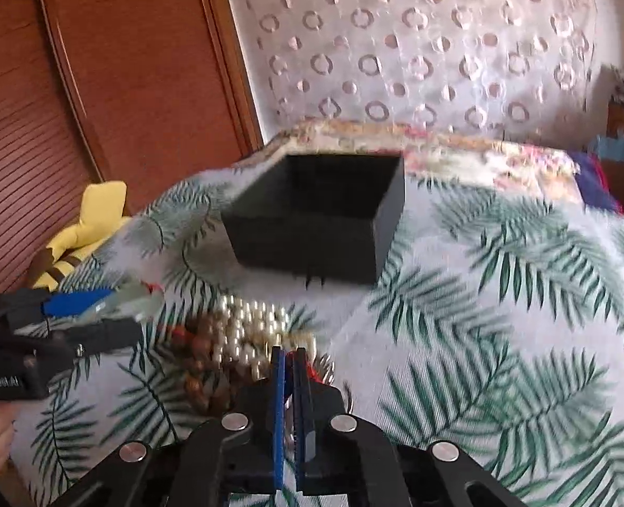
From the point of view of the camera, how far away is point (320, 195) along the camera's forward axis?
34.8 centimetres

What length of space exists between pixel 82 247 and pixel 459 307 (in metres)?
0.716

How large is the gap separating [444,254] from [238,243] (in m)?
0.175

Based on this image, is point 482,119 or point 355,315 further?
point 482,119

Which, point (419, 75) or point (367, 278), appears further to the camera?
point (419, 75)

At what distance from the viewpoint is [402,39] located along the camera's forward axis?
162.9 centimetres

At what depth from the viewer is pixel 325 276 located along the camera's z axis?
0.835 feet

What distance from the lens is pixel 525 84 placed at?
4.770ft

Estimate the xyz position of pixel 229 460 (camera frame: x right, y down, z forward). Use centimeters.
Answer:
(-1.9, 4.9, 6.5)

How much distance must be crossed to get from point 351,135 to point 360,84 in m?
0.814

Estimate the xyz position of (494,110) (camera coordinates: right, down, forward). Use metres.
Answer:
(1.143, -0.902, 1.657)

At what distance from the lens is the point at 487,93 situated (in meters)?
1.613

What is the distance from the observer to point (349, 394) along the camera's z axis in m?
0.176

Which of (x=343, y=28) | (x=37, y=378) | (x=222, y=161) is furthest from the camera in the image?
(x=343, y=28)

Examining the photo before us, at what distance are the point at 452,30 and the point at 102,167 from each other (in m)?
1.927

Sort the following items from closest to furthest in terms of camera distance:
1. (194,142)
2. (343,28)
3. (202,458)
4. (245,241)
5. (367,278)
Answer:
1. (202,458)
2. (367,278)
3. (245,241)
4. (194,142)
5. (343,28)

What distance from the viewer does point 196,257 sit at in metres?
0.319

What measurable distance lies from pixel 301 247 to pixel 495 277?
6.17 inches

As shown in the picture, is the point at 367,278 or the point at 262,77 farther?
the point at 262,77

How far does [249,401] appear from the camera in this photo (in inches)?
3.49

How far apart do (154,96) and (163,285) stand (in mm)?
959

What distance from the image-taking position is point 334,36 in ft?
5.796

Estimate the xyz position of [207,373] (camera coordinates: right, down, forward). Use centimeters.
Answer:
(-6.5, 7.5, 18.7)
